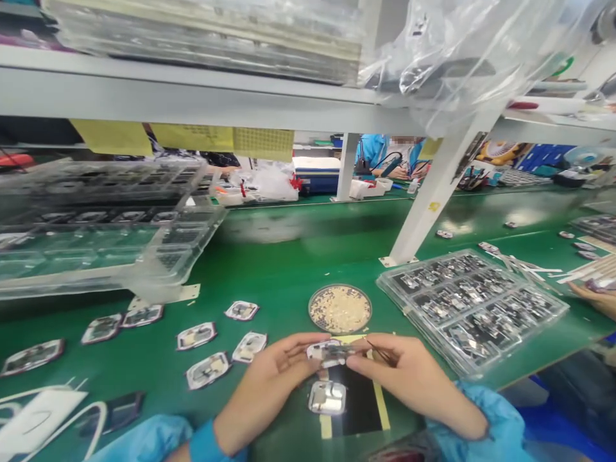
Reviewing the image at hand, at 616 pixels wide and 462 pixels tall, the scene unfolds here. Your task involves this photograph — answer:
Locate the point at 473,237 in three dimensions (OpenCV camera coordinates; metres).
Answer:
(0.557, 0.030, 0.588)

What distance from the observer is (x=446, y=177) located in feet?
0.933

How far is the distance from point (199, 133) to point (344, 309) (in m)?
0.656

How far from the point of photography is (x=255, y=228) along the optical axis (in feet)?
2.219

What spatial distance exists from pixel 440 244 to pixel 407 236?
10.63 inches

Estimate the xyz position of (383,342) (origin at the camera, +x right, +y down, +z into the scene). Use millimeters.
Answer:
(94, 184, 237)

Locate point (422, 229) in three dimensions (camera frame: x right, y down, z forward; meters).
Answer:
(0.233, -0.005, 0.374)

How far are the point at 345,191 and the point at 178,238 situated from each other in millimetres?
575

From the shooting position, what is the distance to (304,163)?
83.8 centimetres

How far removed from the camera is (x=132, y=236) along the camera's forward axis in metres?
0.373

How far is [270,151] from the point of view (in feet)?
1.973

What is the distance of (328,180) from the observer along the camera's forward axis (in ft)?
2.720

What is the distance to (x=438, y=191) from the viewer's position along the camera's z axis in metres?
0.307

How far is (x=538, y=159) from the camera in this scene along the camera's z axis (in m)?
3.474

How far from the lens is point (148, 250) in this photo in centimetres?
33.2

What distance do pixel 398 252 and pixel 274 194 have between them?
51.9 cm
